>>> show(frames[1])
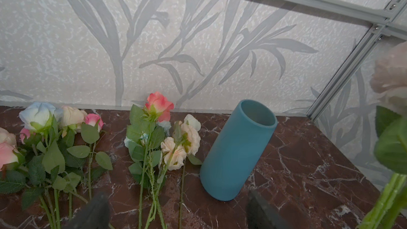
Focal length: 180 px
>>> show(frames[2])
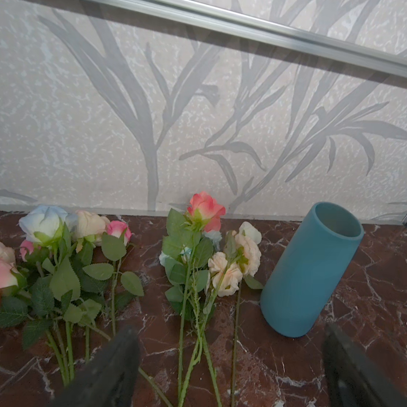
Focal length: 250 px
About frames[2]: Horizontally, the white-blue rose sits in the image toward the left.
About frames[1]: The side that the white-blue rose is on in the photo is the left.
